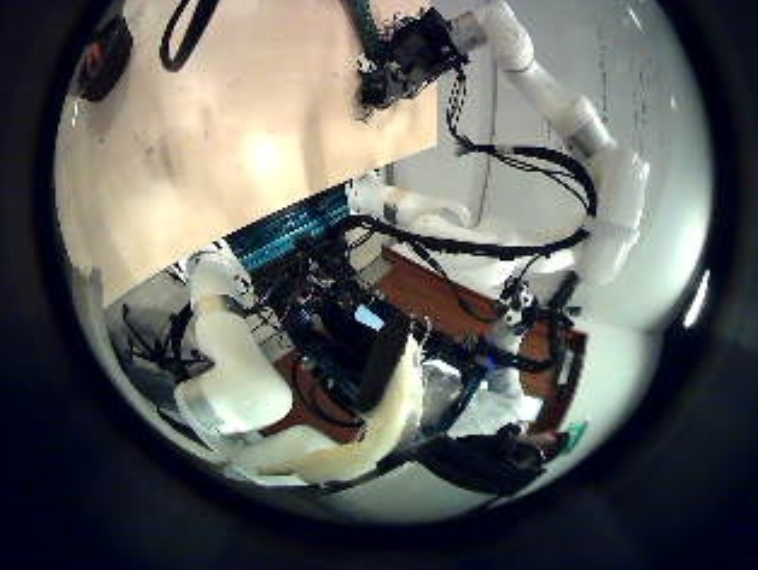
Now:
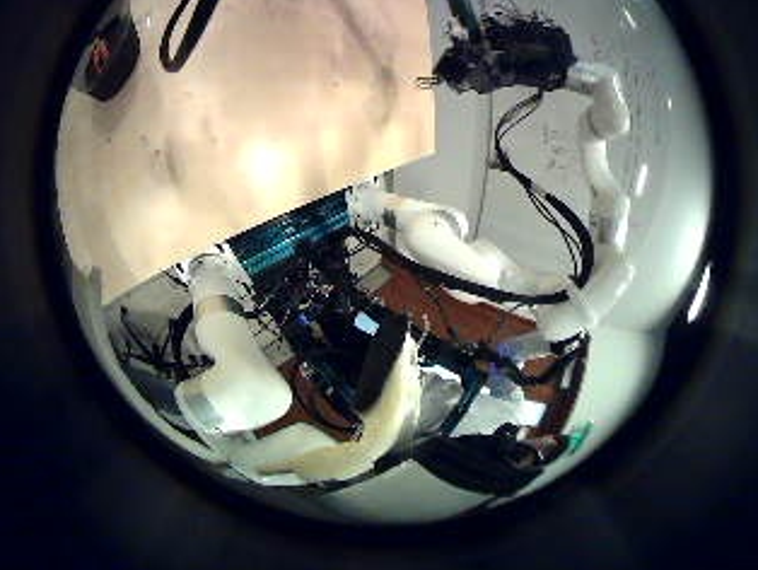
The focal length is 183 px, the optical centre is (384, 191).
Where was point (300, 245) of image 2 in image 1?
[299, 240]
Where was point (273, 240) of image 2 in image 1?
[273, 235]
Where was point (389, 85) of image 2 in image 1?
hidden
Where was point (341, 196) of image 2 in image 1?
[341, 189]
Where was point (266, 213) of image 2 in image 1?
[264, 210]
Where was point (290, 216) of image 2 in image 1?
[288, 211]
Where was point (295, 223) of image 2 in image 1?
[294, 218]
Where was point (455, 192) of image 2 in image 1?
[455, 185]
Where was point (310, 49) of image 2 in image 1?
[307, 40]
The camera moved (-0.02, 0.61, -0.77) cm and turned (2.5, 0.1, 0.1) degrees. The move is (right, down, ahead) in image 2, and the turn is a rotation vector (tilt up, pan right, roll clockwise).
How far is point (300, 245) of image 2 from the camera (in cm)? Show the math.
In image 1: (299, 240)
Lens distortion: small
With the camera's turn undone = (299, 240) rotated by (-2.5, -0.1, -0.1) degrees = (298, 249)
Shift in y = 249 - 245 = 4 px, too small to triangulate
Estimated depth ≈ 44.5 cm
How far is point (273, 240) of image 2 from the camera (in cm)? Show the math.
In image 1: (273, 235)
Lens distortion: too large to triangulate
Estimated depth ≈ 39.0 cm
